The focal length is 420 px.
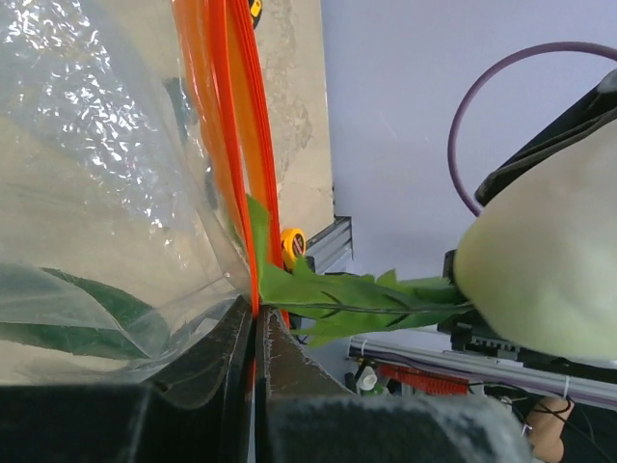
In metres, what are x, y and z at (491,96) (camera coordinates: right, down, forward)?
(0.309, -0.228, 0.728)

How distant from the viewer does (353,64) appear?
812 mm

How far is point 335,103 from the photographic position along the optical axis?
850 millimetres

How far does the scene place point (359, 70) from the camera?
0.81 m

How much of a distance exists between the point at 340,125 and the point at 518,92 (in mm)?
318

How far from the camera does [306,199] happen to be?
741mm

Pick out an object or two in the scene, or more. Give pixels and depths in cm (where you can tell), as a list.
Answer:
- zipper [226,117]
- bag [37,145]: 27.5 cm
- dark green cucumber [58,308]

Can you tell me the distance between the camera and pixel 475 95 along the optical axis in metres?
0.74

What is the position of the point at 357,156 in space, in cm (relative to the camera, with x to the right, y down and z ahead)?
(9.8, -15.3, 86.4)

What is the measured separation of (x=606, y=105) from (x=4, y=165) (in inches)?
13.64

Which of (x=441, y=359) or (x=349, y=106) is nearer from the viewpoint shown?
(x=349, y=106)

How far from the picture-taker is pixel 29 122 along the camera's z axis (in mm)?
270

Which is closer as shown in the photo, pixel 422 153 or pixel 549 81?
pixel 549 81

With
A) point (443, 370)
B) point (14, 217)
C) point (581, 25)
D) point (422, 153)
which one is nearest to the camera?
point (14, 217)

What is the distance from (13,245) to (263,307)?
0.802 ft

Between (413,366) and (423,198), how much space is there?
37.0 centimetres

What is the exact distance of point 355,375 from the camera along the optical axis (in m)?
0.98

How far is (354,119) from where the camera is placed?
2.762 ft
